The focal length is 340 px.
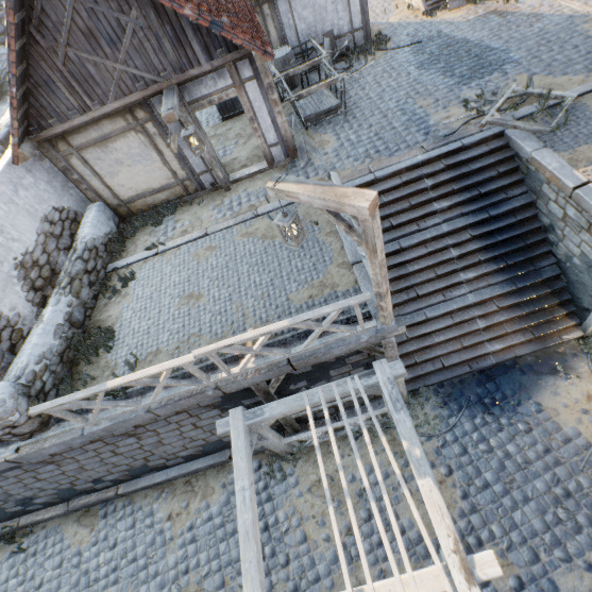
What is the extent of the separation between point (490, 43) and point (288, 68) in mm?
6453

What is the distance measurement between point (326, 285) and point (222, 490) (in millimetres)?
5840

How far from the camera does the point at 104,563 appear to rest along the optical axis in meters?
8.65

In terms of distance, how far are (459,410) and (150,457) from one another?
7.46 metres

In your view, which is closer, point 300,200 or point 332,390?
point 300,200

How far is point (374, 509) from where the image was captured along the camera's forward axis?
16.2 feet

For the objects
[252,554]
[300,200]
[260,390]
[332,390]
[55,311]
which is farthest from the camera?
[55,311]

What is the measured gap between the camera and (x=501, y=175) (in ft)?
26.6

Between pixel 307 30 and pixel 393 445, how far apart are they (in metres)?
13.6

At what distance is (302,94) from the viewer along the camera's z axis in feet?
31.7

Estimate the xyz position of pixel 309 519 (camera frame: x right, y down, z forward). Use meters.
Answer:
(0.33, 4.97, 7.81)

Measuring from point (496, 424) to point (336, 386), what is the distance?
14.2 ft

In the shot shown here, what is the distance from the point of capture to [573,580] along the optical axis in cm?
607

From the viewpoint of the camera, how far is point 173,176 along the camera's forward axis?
9536mm

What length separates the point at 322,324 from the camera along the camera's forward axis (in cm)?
573

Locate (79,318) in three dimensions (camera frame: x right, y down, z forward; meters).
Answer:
(-5.12, 0.51, 8.29)

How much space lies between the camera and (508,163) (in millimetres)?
8070

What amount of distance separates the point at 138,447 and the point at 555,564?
8653mm

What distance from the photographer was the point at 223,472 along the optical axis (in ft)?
29.3

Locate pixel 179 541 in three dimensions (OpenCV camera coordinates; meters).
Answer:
(-2.75, 5.78, 8.40)

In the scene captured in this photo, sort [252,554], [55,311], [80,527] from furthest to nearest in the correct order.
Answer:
[80,527] → [55,311] → [252,554]

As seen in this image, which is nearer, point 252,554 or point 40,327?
point 252,554

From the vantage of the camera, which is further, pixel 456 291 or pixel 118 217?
pixel 118 217
